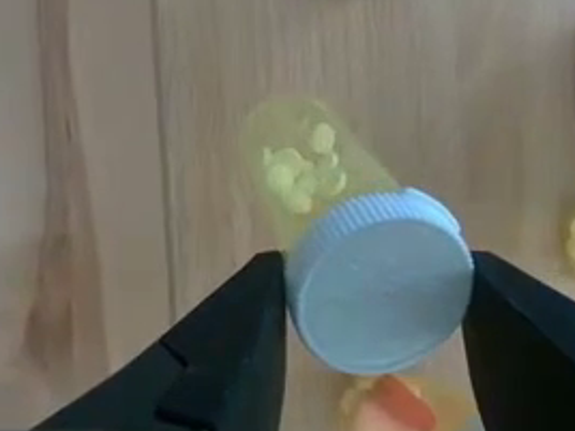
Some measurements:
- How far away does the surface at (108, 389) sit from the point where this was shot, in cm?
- It's 6.7 cm away.
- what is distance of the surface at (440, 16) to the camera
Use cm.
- Estimated at 17.9 cm.
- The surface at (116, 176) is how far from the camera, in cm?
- Estimated at 29.7 cm.
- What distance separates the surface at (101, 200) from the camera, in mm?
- Its depth is about 296 mm.
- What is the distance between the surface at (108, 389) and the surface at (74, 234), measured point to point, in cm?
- Best guess: 23.7 cm.
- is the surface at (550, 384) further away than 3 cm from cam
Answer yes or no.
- Yes.
